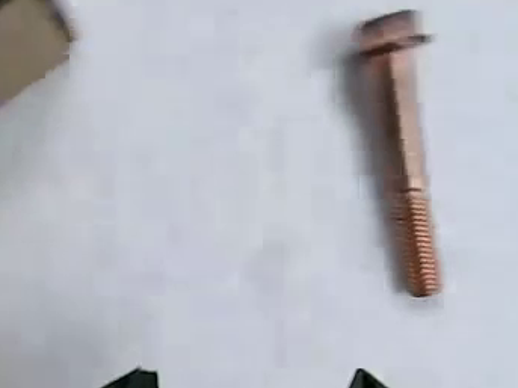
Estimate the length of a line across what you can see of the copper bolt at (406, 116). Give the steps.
Physical size ≈ 7.5 cm
Endpoints: (388, 15), (439, 290)
Apparent size = √((439 - 388)² + (290 - 15)²) = 280 px
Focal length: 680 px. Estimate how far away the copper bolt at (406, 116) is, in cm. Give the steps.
Distance from the camera = focal length · physical size / apparent size = 680 · 7.5 / 280 = 18.2 cm
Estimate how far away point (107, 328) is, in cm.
19.7
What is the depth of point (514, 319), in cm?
19.7
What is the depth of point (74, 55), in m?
0.191
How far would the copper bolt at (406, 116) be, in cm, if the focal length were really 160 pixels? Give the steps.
Distance from the camera = focal length · physical size / apparent size = 160 · 7.5 / 280 = 4.3 cm
